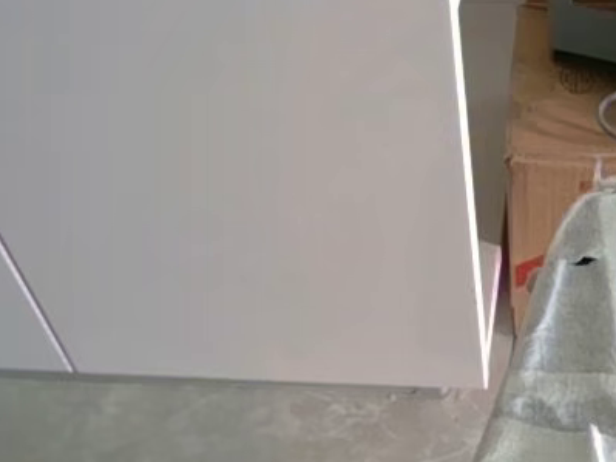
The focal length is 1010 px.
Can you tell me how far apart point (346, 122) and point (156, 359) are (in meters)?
0.332

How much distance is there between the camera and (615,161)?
0.797 metres

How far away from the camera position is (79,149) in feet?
2.354

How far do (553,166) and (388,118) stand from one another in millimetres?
238

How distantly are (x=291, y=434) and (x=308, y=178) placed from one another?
351 mm

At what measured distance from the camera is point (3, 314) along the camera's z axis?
0.881m

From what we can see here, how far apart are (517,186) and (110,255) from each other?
0.328m

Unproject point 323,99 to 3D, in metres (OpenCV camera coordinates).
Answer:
(0.012, -0.081, 0.636)

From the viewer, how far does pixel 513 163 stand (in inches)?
32.48

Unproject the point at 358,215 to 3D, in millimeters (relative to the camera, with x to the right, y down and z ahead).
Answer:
(38, -11, 705)

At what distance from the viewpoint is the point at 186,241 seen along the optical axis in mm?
763

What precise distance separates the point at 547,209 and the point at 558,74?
5.18 inches

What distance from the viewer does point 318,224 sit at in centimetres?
71.9

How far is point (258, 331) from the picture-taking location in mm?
826

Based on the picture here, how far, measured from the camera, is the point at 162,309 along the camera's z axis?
0.830 m

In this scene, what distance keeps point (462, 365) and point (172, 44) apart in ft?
1.134

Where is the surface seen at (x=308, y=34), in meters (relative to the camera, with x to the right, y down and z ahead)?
(0.003, -0.114, 0.603)

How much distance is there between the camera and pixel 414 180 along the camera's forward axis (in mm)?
668
